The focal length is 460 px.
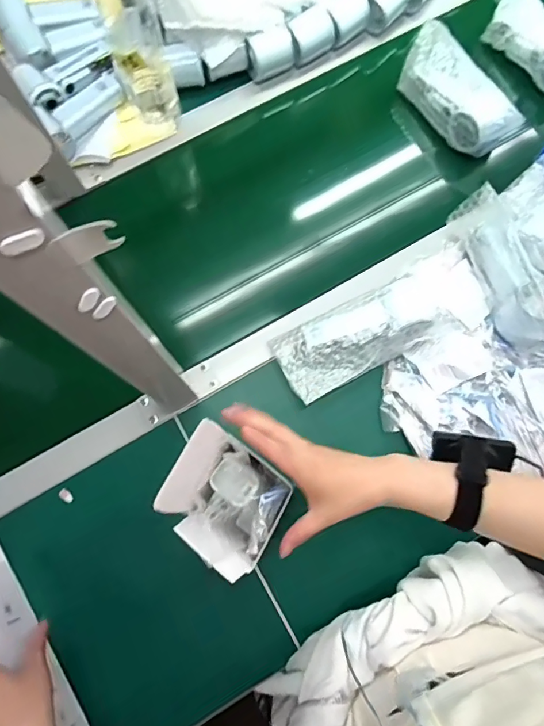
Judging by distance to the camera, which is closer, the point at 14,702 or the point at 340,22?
the point at 14,702

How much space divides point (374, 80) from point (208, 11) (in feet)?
2.012

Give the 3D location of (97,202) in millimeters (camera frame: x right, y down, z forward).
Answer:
(-278, -256, 730)

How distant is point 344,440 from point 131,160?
0.496m

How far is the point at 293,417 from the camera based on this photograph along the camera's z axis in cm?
60.3

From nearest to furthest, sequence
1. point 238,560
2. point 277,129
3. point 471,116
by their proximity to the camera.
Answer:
point 238,560
point 471,116
point 277,129

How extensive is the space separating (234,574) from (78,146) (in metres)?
0.591

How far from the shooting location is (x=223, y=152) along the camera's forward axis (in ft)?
4.000

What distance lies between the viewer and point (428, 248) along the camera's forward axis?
0.593 meters

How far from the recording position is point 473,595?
37.0 cm

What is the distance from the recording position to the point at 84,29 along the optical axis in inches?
25.48

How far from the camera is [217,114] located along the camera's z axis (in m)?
0.682

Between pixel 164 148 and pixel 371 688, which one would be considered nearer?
pixel 371 688

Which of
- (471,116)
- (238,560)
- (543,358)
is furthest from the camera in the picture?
(471,116)

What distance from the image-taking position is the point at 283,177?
1.262 meters

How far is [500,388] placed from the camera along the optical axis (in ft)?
1.728

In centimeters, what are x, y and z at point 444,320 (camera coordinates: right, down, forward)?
(19.7, -4.9, 52.4)

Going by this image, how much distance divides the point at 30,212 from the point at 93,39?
626 millimetres

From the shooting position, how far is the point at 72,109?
0.625 metres

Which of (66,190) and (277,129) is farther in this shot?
(277,129)

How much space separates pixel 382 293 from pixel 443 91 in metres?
0.321

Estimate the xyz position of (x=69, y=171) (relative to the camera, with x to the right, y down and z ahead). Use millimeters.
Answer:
(-268, -253, 607)

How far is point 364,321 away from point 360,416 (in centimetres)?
13.1
